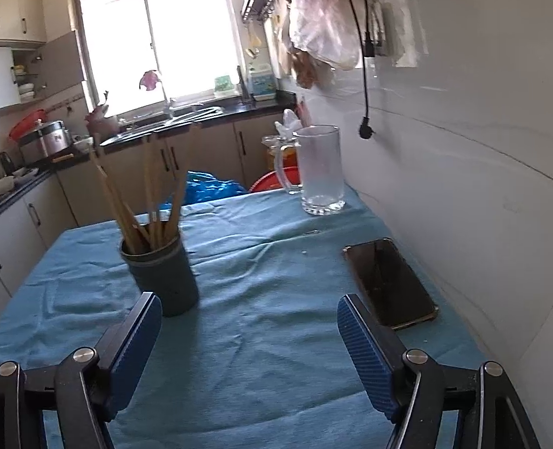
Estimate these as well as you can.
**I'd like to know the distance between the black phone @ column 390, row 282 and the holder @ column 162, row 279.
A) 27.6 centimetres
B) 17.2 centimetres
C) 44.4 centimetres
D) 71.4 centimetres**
A)

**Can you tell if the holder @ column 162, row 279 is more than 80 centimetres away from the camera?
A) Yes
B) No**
B)

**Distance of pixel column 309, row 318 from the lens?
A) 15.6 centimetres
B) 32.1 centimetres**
B)

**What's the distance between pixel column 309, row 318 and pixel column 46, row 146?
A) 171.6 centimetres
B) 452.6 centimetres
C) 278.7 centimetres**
A)

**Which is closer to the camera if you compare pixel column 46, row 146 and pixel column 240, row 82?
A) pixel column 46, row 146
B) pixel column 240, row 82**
A)

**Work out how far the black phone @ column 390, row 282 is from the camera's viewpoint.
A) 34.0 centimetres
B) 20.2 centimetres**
A)

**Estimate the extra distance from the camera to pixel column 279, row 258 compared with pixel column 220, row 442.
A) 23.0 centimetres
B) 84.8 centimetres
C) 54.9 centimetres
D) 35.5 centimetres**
A)

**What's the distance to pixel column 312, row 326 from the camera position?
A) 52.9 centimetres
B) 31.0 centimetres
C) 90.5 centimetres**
B)

